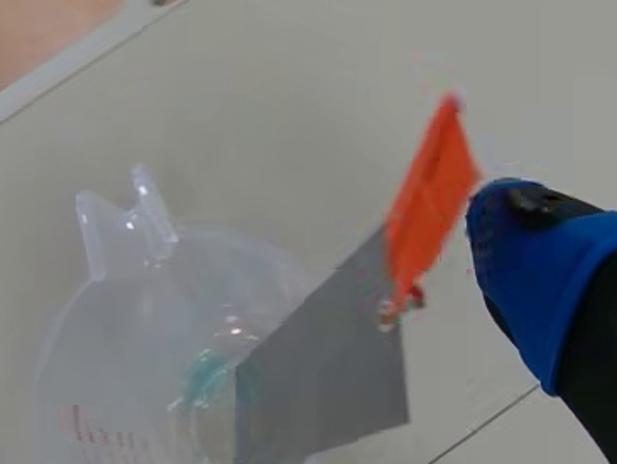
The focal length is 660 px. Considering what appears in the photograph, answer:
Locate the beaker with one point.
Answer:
(151, 461)

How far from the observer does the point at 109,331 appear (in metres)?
0.223

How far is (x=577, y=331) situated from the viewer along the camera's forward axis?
0.095 m

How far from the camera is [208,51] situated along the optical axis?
1.103ft

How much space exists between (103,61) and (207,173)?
0.091 metres

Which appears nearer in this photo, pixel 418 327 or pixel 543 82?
pixel 418 327

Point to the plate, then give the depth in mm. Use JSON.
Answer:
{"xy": [327, 375], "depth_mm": 173}

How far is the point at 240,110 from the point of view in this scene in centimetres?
32.2

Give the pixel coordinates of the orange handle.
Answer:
(431,190)

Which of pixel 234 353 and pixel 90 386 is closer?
pixel 90 386

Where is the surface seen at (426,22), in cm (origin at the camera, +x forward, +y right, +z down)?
(32.5, 5.8, -10.3)

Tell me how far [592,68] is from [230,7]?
0.180 metres

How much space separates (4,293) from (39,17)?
17.54 inches

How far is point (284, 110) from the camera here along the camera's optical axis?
31.9 cm

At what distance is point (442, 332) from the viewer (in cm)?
27.5

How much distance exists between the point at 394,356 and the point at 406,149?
0.176 meters

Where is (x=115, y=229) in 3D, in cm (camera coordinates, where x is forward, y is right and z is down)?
(22.8, -6.7, -0.1)

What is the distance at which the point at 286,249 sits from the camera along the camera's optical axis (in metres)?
0.296

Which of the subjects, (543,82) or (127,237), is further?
(543,82)

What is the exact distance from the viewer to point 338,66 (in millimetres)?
323
